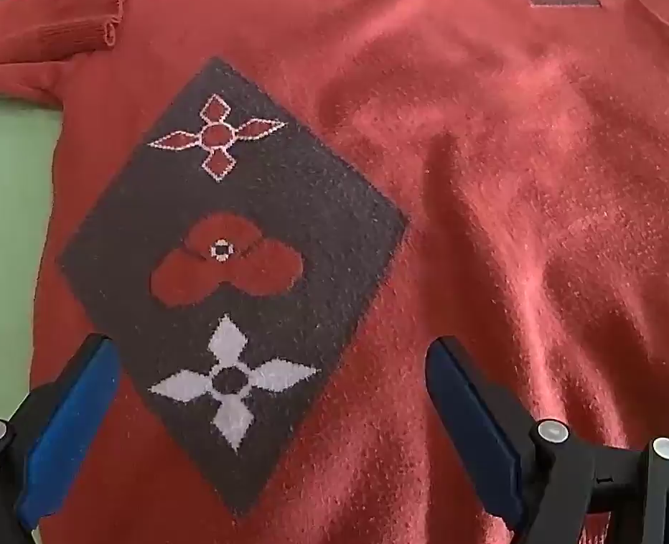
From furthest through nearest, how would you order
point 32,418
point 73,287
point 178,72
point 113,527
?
1. point 178,72
2. point 73,287
3. point 113,527
4. point 32,418

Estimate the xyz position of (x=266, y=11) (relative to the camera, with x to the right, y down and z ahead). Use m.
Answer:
(-0.040, -0.167, 0.248)

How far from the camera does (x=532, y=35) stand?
25.5cm

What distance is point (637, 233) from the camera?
0.20 m

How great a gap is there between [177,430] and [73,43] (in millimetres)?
262

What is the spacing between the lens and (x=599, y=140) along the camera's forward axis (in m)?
0.23

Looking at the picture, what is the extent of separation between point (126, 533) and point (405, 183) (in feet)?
0.67

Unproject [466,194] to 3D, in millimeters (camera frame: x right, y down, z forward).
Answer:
(65, -36, 206)

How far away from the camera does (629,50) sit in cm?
25.1

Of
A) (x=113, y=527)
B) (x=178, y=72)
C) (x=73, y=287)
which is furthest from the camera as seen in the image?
(x=178, y=72)

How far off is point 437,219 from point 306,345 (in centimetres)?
8.2

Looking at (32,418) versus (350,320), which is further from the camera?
(350,320)

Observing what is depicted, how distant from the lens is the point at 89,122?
0.729 ft

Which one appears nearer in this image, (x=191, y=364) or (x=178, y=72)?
(x=191, y=364)

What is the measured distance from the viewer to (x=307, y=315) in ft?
0.61

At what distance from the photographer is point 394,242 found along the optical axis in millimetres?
198

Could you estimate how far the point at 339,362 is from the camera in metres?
0.18

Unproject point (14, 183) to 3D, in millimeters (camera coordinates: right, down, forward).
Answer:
(-199, -52, 221)

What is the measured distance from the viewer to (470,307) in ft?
0.60

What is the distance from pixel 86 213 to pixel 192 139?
0.07 metres

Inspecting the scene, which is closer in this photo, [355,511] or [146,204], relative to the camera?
[355,511]

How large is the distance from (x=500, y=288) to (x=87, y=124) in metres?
0.24

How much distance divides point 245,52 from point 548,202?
7.56 inches
